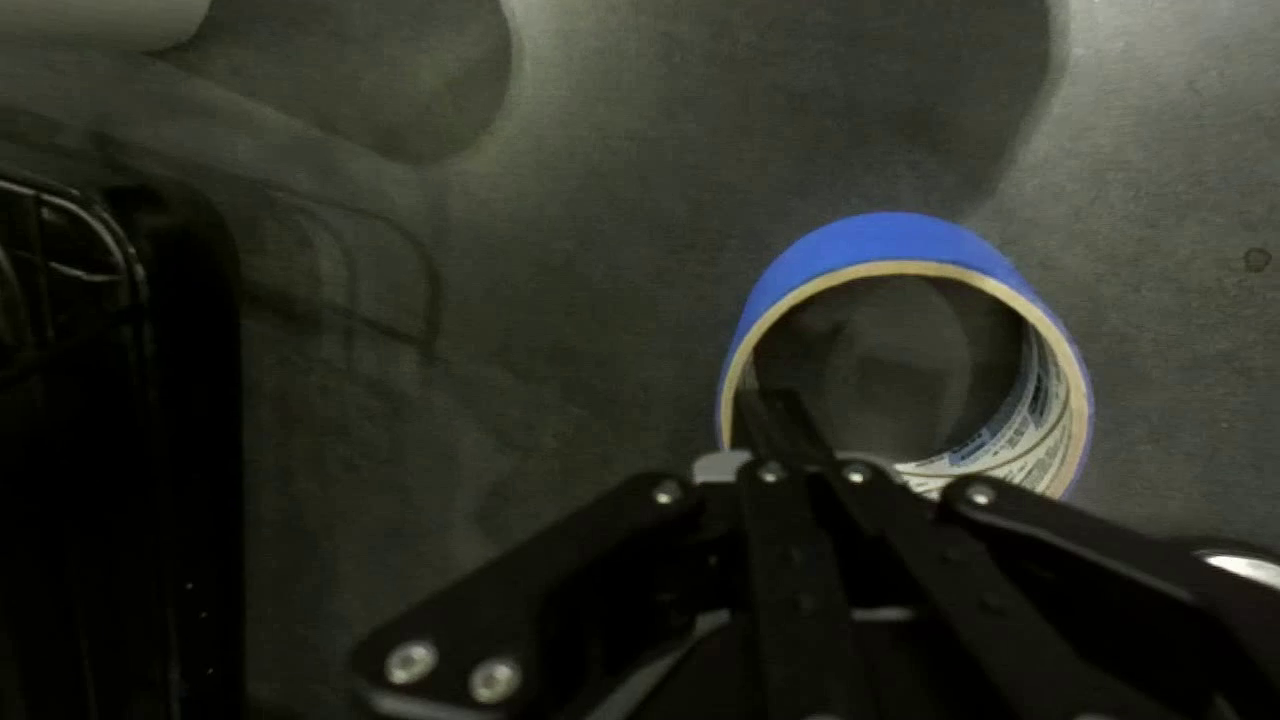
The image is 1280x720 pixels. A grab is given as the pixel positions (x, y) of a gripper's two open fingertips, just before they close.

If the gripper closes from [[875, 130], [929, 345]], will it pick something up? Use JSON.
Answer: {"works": true}

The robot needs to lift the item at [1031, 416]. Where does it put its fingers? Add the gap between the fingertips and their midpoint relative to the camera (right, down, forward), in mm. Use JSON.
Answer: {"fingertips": [[959, 317], [1056, 240]], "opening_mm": 28, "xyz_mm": [91, -20, 184]}

